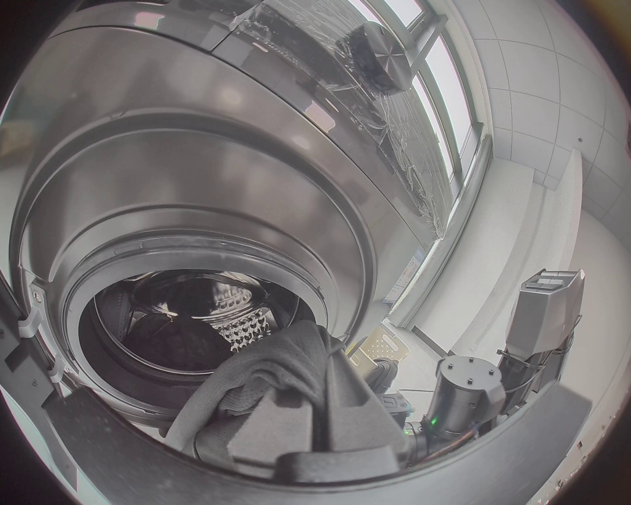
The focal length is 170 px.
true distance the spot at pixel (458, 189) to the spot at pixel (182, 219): 2.48m.
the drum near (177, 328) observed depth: 0.31m.
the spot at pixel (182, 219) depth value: 0.08m.
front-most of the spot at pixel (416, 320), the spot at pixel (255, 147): The spot at pixel (255, 147).
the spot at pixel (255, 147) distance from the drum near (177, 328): 0.43m.
